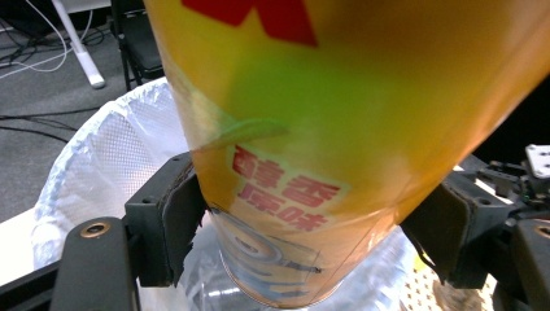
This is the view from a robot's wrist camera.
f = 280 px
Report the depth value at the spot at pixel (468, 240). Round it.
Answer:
7cm
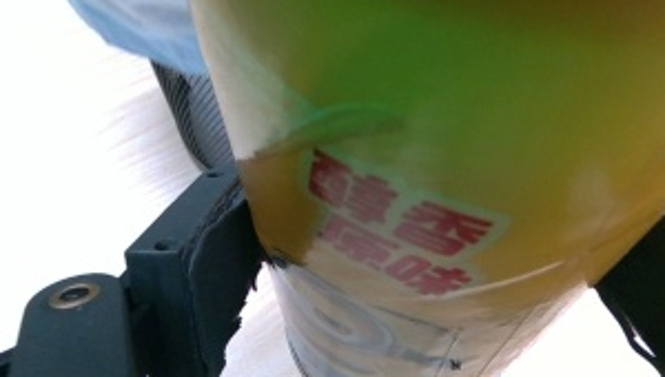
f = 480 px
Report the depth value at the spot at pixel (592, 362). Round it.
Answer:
25cm
